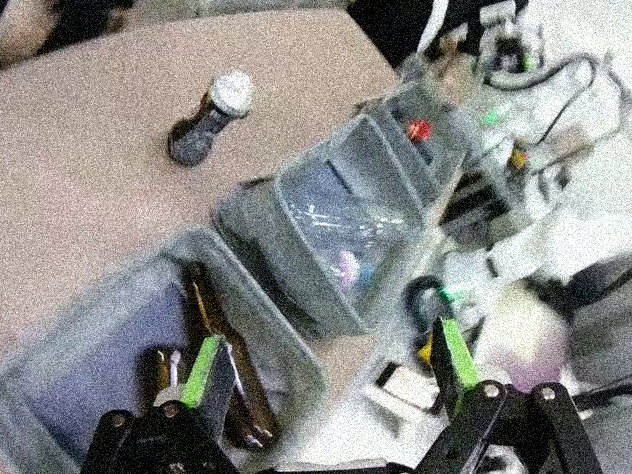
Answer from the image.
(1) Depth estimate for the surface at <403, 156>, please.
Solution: Roughly 0.677 m.
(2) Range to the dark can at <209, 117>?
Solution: The dark can at <209, 117> sits about 0.370 m away.
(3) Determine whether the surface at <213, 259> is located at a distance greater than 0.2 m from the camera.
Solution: yes
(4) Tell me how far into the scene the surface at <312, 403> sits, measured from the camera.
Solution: Estimated at 0.359 m.
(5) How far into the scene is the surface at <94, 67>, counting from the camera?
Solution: It's about 0.391 m away.
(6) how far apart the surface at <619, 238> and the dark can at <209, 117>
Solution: That's roughly 0.820 m.
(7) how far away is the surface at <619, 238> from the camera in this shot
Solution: Somewhere near 0.614 m.
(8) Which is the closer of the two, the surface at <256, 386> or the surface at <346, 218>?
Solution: the surface at <256, 386>
